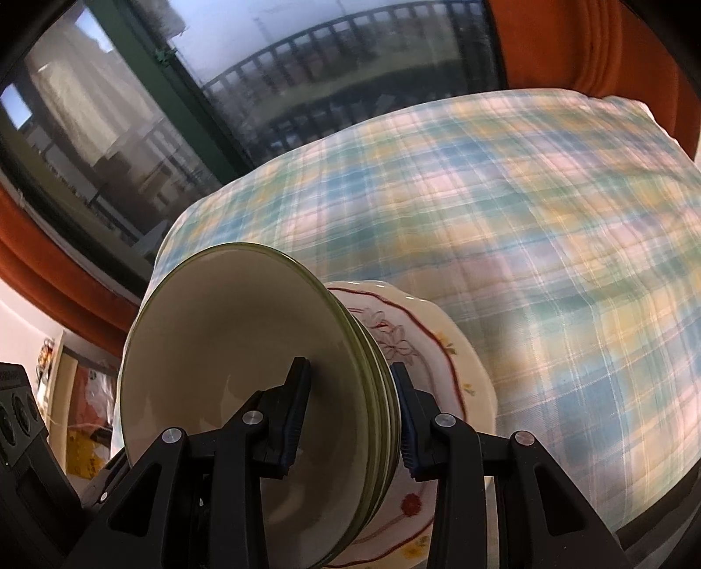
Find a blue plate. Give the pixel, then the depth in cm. can't see any blue plate
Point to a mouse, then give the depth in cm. not in frame
